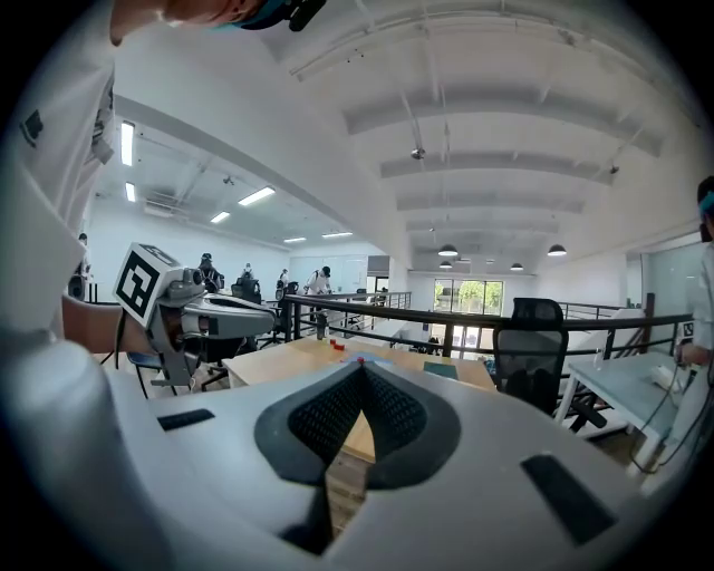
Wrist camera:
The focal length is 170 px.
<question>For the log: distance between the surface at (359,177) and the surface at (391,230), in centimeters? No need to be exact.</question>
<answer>207 centimeters.</answer>
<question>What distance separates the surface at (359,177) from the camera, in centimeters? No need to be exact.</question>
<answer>287 centimeters.</answer>
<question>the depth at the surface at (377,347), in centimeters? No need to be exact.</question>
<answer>112 centimeters.</answer>
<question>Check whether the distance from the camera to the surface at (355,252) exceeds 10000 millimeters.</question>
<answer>No.</answer>
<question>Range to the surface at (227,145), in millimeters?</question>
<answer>976 millimeters.</answer>
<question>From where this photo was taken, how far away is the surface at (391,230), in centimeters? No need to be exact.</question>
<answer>467 centimeters.</answer>
